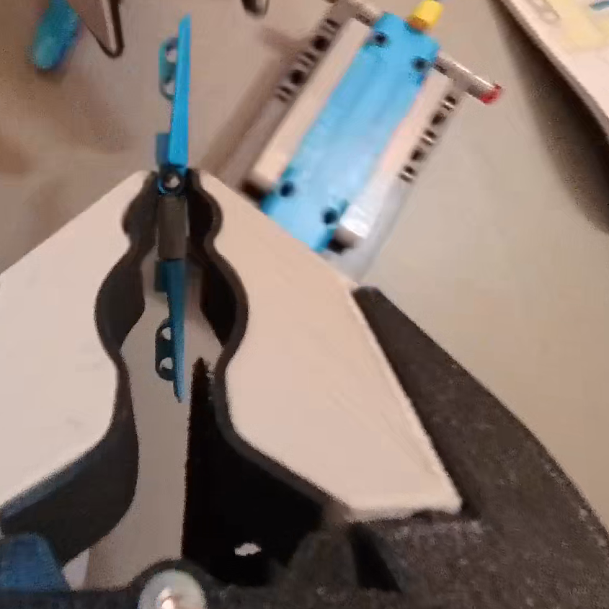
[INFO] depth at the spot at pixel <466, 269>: 9.6in.
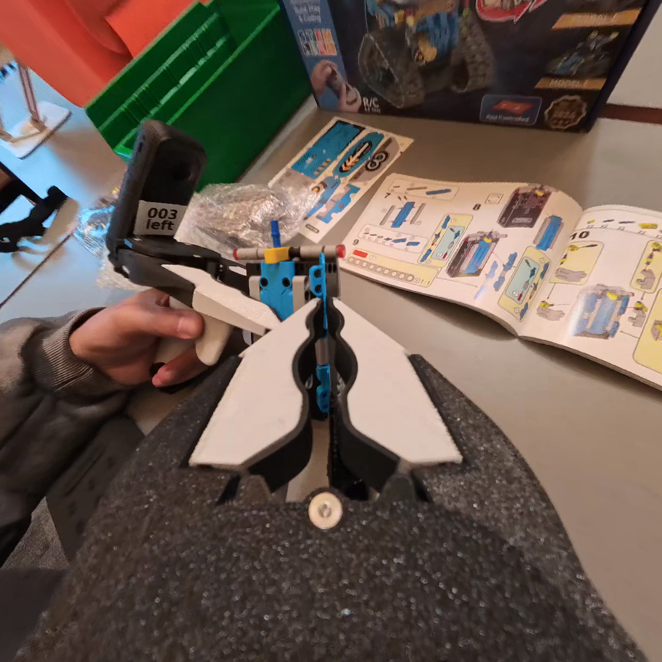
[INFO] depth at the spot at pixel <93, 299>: 15.2in.
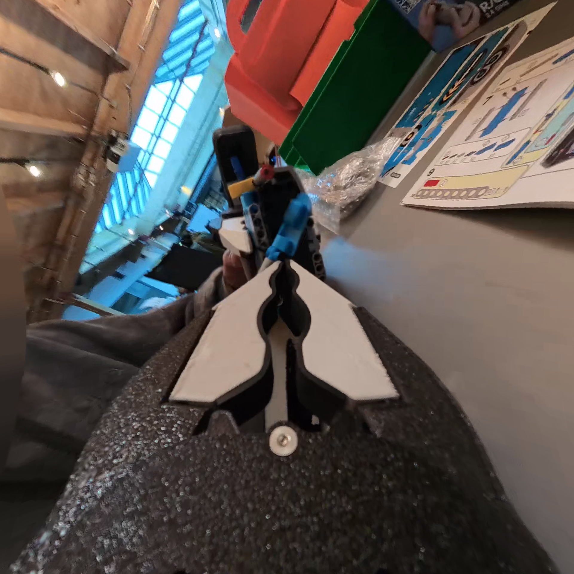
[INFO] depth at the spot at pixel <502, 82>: 7.6in.
